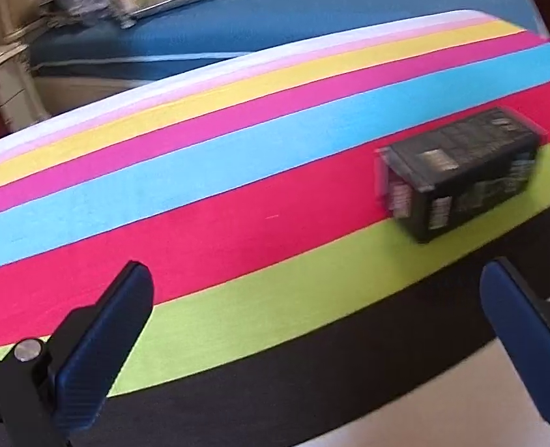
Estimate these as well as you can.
### How far from the camera would you say the black box at <459, 180> is, in millimeters?
171

### Point <209, 40> closer than the striped table at <125, 180>?
no

### Find the distance between point <110, 169> and the camera. I need it in millimeters.
288

### How far from the camera would you say point <526, 441> is, in millimeters?
113

### What's the depth to point <23, 94>, in millimeters?
1366

